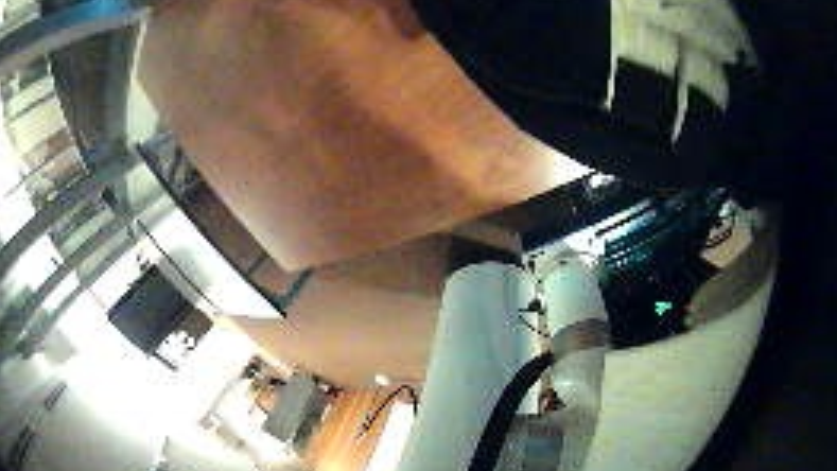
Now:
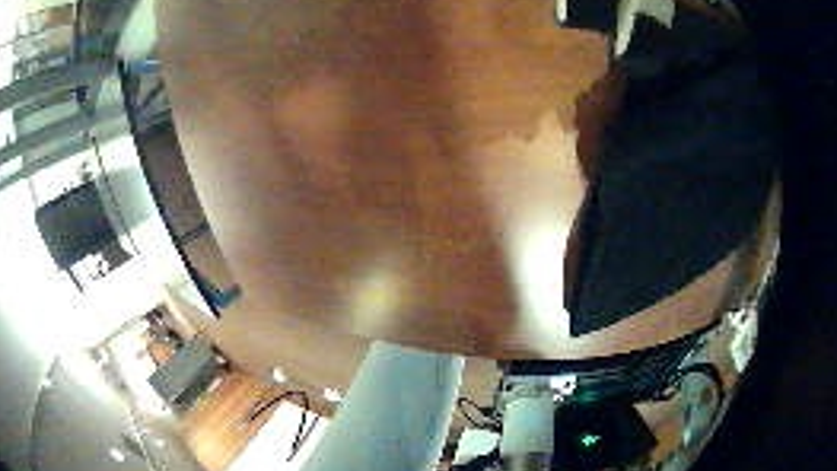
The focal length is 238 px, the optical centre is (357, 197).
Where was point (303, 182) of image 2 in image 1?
[276, 147]
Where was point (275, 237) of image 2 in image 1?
[280, 198]
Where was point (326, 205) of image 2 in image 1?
[293, 153]
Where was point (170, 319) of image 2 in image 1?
[268, 368]
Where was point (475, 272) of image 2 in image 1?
[393, 144]
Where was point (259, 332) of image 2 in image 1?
[347, 342]
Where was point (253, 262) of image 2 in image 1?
[279, 231]
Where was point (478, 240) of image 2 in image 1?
[378, 120]
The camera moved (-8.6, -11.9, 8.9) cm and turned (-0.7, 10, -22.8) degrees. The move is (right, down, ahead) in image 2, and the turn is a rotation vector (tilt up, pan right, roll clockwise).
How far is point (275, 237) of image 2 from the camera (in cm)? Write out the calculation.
Same point in image 1: (280, 198)
Lens distortion: small
Corrected for the turn = (280, 198) rotated by (0.7, -10, 22.8) degrees = (239, 154)
Parallax in y = 154 - 237 = -83 px
Pixels from centre = 154 - 197 = -43 px
Depth = (focal length * move down - pixels from centre * move ahead) / parallax = (238 * (-11.9) - (-43) * 8.9) / (-83) = (-2832.2 - (-382.7)) / (-83) = -2449.5 / (-83) = 29.5 cm
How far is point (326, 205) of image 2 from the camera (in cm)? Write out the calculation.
Same point in image 1: (293, 153)
Lens distortion: small
Corrected for the turn = (293, 153) rotated by (0.7, -10, 22.8) degrees = (271, 116)
Parallax in y = 116 - 205 = -89 px
Pixels from centre = 116 - 197 = -81 px
Depth = (focal length * move down - pixels from centre * move ahead) / parallax = (238 * (-11.9) - (-81) * 8.9) / (-89) = (-2832.2 - (-720.9)) / (-89) = -2111.3 / (-89) = 23.7 cm
